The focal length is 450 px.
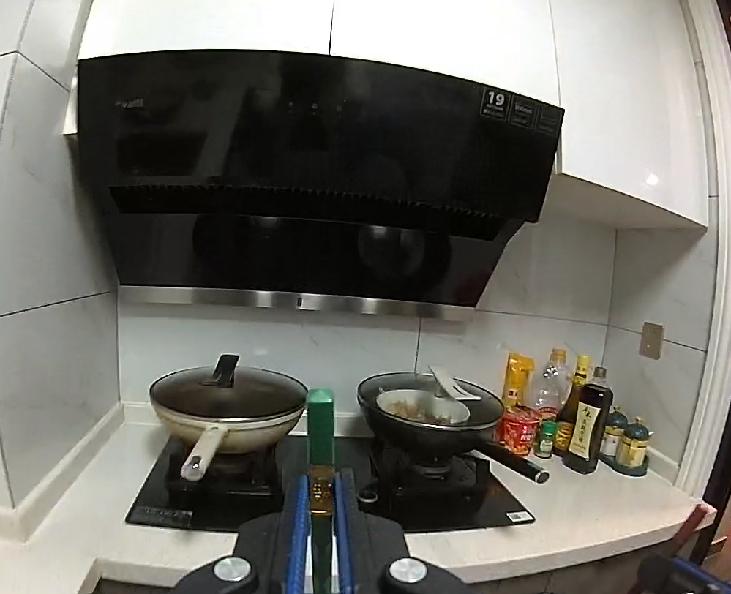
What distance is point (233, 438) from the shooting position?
2.438 feet

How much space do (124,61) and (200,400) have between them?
649 millimetres

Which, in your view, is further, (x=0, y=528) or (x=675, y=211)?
(x=675, y=211)

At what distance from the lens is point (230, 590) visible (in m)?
0.063

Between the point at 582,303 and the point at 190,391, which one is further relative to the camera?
the point at 582,303

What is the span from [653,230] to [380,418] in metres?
1.008

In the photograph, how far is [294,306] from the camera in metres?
1.088

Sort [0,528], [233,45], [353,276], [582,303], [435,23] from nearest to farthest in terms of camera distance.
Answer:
1. [0,528]
2. [233,45]
3. [435,23]
4. [353,276]
5. [582,303]

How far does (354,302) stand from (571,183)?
0.589m

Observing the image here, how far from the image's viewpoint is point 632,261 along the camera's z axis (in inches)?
49.29

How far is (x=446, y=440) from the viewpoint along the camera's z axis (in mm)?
834

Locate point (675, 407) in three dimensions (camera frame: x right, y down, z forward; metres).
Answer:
(0.863, 0.260, 1.000)

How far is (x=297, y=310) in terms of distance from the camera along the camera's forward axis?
45.27 inches

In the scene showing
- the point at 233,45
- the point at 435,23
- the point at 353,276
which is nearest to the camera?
the point at 233,45

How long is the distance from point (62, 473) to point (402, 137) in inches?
35.12

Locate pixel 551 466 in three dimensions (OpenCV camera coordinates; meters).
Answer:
(0.502, 0.426, 1.056)

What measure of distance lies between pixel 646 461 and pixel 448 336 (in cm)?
69.1

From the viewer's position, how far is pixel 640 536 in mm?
716

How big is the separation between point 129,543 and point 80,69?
82.6 centimetres

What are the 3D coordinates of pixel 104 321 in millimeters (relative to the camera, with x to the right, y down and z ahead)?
(-628, 42, 958)

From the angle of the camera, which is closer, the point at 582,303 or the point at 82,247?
the point at 82,247

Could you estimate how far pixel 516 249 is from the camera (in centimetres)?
126.2

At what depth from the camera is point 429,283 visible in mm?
1100
